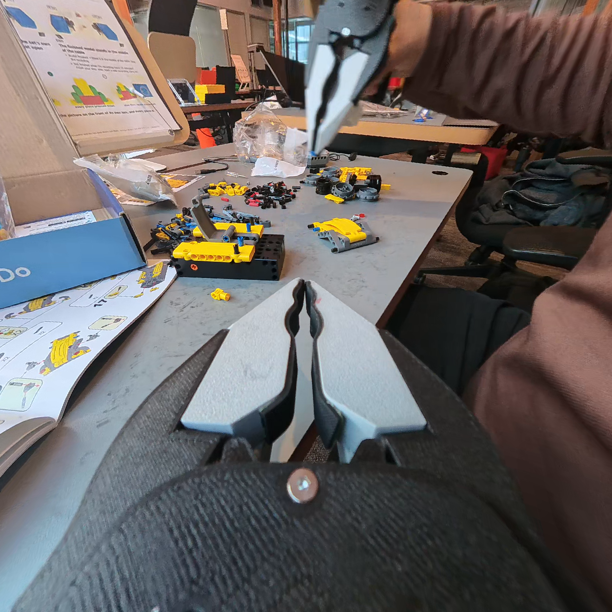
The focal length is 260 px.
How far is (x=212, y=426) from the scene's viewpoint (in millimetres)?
64

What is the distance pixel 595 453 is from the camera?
13.4 centimetres

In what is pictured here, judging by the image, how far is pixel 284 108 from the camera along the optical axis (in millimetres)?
935

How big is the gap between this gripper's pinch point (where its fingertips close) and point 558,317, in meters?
0.187

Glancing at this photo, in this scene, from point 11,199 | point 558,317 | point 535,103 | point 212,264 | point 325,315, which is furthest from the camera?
point 11,199

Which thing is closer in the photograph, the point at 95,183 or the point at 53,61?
the point at 95,183

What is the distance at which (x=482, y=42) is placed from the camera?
0.969 feet

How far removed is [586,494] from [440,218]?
0.344m

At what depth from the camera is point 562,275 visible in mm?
1387

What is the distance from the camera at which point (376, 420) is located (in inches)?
2.57

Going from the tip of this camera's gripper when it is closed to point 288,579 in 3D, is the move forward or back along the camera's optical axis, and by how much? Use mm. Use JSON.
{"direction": "back", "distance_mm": 113}

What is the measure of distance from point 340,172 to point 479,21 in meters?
0.289

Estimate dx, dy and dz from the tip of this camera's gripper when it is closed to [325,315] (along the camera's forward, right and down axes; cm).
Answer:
(-4.9, 0.8, 1.9)

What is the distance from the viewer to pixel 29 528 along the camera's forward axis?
4.50 inches

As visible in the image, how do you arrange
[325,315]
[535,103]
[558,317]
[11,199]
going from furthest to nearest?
1. [11,199]
2. [535,103]
3. [558,317]
4. [325,315]

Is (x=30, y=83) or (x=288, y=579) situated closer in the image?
(x=288, y=579)

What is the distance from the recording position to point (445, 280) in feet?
4.701

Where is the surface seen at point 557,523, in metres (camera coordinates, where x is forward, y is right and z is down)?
(0.140, 0.137, 0.118)

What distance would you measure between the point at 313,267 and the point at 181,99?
2262mm

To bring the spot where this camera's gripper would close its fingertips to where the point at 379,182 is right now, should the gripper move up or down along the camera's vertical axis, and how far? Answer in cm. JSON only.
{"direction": "up", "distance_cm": 20.4}

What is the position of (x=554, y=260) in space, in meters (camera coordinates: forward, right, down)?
(0.312, 0.302, -0.055)

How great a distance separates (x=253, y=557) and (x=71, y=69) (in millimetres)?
713

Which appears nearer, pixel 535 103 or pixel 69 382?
pixel 69 382

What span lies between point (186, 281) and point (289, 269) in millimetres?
106

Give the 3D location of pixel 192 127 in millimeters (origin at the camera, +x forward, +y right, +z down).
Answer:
(1926, -850, -1335)

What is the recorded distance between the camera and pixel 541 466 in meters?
0.156

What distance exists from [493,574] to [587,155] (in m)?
1.003
